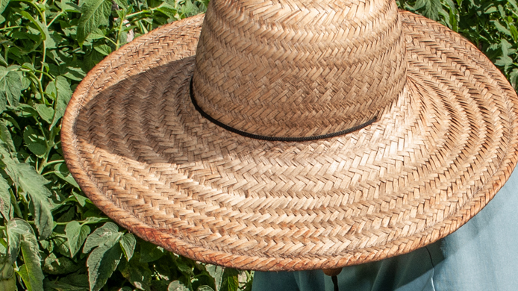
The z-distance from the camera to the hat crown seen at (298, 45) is 114 centimetres.
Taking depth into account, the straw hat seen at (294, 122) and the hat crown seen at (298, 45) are 7 centimetres apart.
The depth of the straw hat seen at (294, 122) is 118 centimetres.
